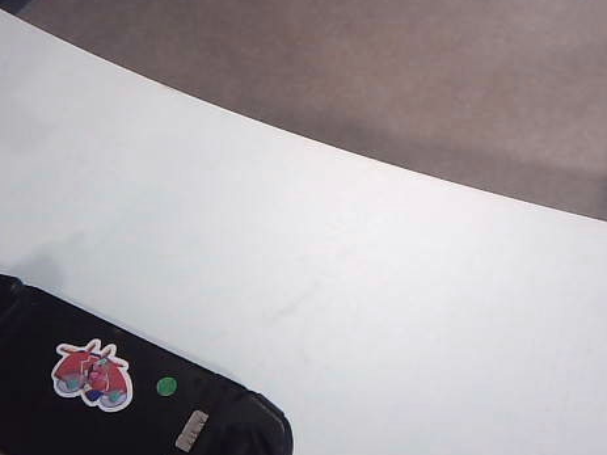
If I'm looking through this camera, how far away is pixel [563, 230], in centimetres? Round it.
Approximately 38 centimetres.

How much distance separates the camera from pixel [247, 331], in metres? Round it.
I'd estimate 0.35 metres.

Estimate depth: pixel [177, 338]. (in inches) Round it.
14 inches.

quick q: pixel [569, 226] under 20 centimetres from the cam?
no

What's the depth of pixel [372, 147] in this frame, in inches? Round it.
It's about 49 inches away.

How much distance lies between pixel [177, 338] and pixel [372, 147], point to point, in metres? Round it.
Best guess: 0.95 metres.

